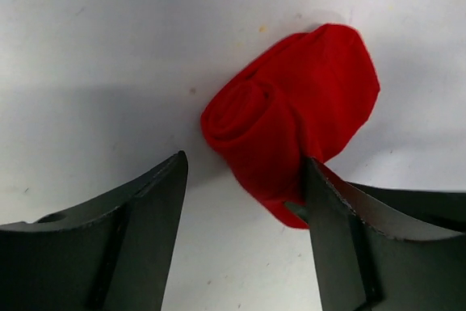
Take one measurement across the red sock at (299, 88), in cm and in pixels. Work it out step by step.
Physical span ≈ 9.4 cm
Opposite edges: (244, 187), (336, 24)
Span in the image = √((336 - 244)² + (187 - 24)²) = 187 px
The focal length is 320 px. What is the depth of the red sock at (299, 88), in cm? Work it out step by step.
Depth = focal length · physical span / span in the image = 320 · 9.4 / 187 = 16.1 cm
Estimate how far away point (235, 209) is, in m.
0.185
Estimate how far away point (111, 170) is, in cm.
13.7
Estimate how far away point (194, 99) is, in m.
0.144
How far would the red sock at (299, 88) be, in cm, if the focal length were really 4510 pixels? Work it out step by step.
Depth = focal length · physical span / span in the image = 4510 · 9.4 / 187 = 226.7 cm
